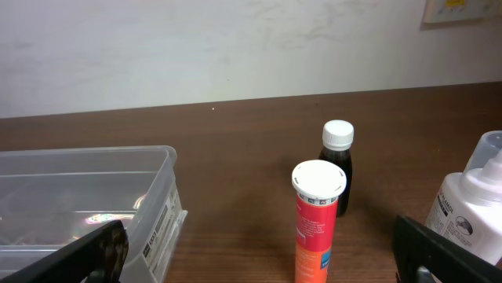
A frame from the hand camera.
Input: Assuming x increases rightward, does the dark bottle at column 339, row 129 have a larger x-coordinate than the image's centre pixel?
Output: Yes.
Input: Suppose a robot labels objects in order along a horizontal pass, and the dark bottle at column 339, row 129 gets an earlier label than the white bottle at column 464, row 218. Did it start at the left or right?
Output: Left.
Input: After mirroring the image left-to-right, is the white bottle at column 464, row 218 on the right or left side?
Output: Left.
